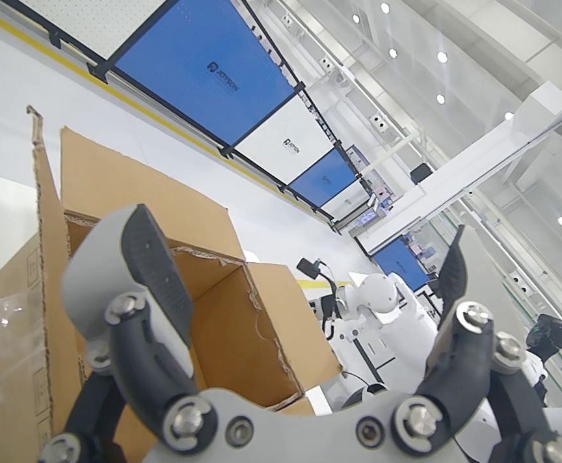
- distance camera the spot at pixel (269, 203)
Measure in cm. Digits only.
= 374.9
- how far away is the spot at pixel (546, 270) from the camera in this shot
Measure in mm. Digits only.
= 5752
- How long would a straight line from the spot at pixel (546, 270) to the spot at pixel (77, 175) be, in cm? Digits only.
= 780.1
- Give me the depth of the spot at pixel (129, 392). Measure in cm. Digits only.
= 7.2
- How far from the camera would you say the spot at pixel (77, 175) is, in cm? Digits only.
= 34.1
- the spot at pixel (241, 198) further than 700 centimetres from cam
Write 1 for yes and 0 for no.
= 0
